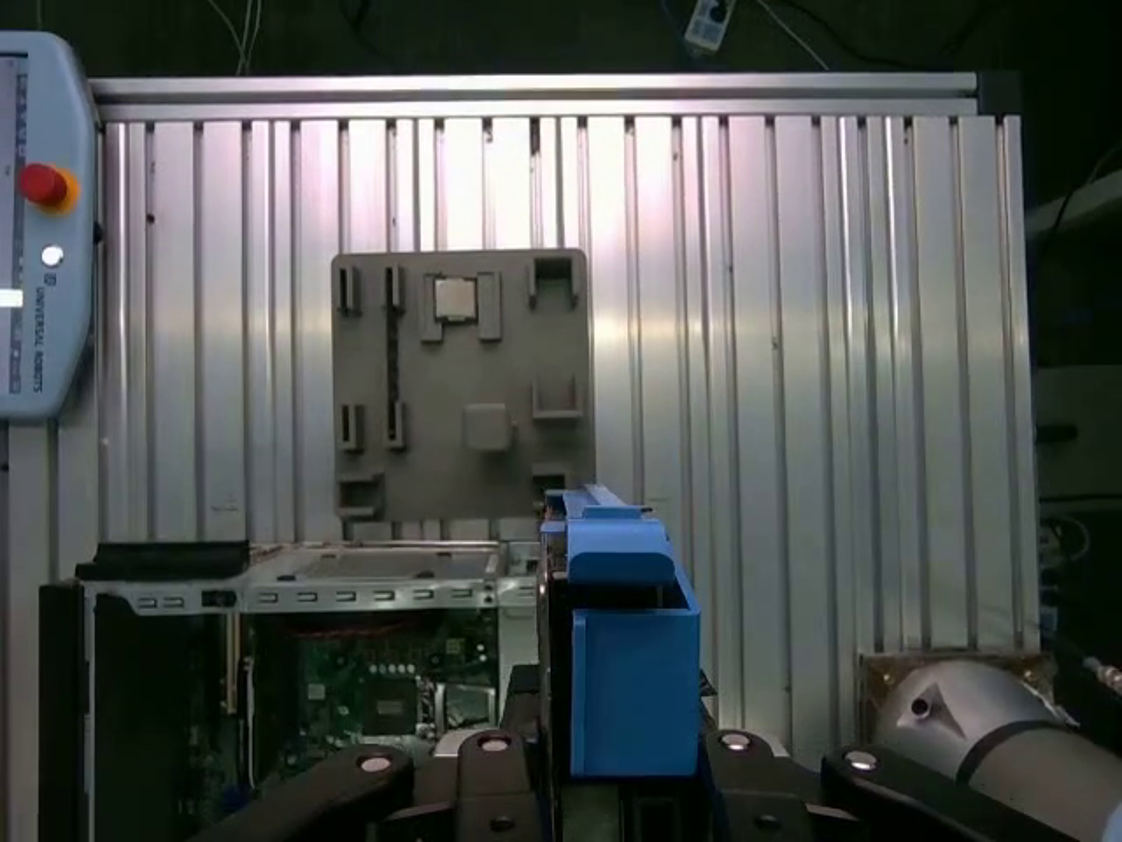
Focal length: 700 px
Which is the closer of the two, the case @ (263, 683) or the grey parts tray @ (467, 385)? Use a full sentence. Of the grey parts tray @ (467, 385) and the case @ (263, 683), the one nearer the lens is the case.
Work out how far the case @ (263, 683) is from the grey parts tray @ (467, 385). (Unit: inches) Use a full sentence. Measured point to point, the case @ (263, 683) and the grey parts tray @ (467, 385) are 10.4 in apart.
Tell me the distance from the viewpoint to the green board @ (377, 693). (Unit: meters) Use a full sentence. The green board @ (377, 693) sits 0.546 m from the camera.
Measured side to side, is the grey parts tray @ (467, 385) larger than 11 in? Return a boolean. False
